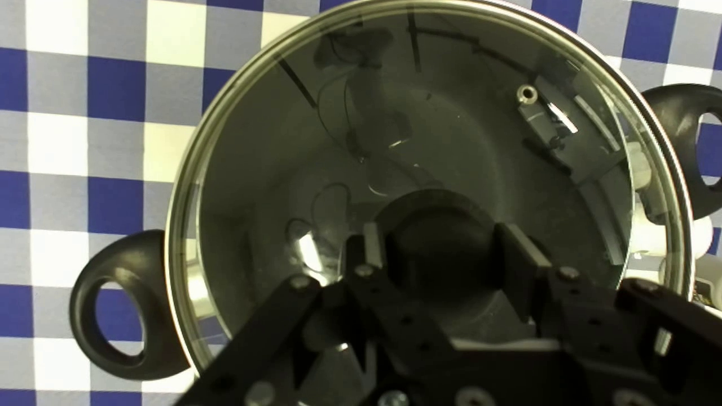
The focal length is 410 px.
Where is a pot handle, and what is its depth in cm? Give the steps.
Position in the image: (126, 264)
Edges: (110, 244), (136, 379)
Apparent size = √((136 − 110)² + (379 − 244)²) = 137 px
True size ≈ 7.6 cm
Depth = focal length × true size / apparent size = 410 × 7.6 / 137 = 22.7 cm
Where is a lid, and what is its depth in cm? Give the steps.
Position in the image: (404, 99)
Edges: (171, 203), (657, 127)
Apparent size = √((657 − 171)² + (203 − 127)²) = 492 px
True size ≈ 23.1 cm
Depth = focal length × true size / apparent size = 410 × 23.1 / 492 = 19.2 cm
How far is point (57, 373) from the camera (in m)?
0.33
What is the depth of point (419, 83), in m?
0.20
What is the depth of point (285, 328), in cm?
9.8
